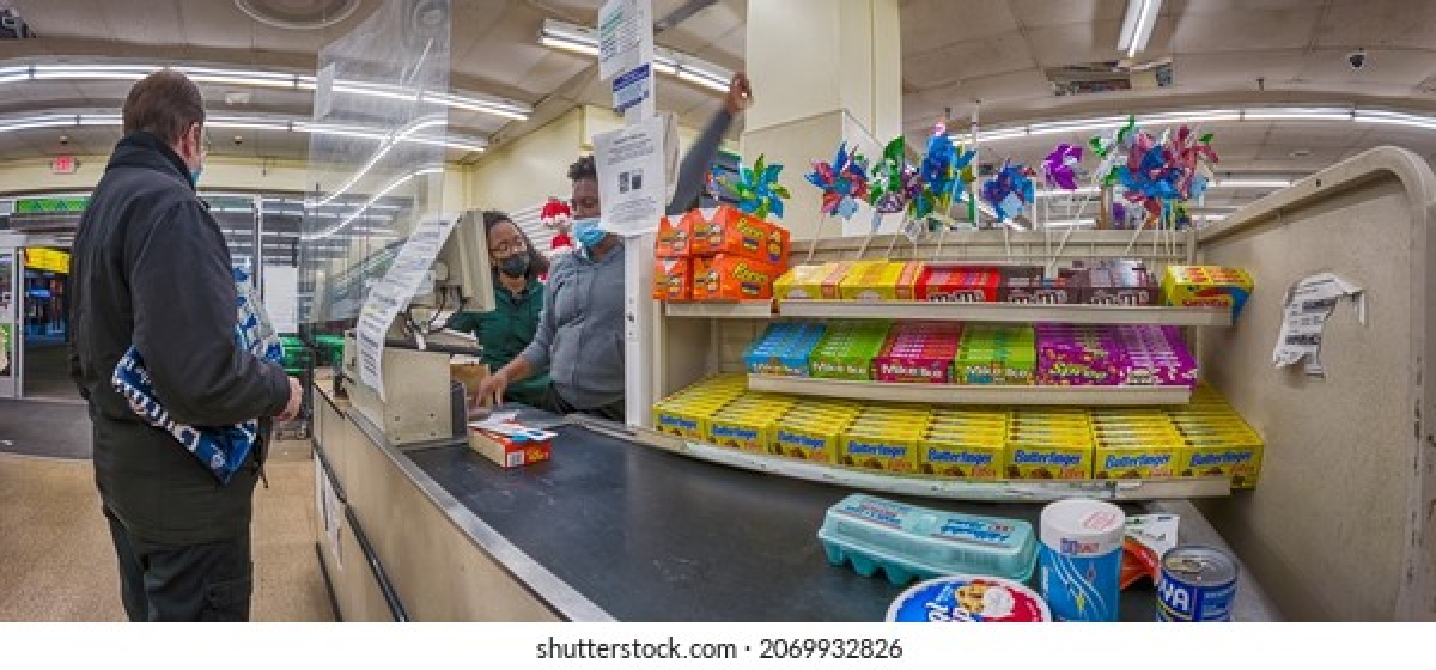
the register monitor at pixel (460, 271) further than 1 metre from cam
True or false?
=> True
distance camera the store employee wearing mask at pixel (599, 290)
Report lengths in m.
=> Roughly 2.1 metres
which one closer to camera, the display stand at pixel (745, 321) or the spot at (941, 412)?
=> The spot at (941, 412)
For this photo, is the spot at (712, 254) or the spot at (865, 537) closer to the camera?
=> The spot at (865, 537)
depth of the spot at (1157, 151)
Report lengths in m.
=> Roughly 1.5 metres
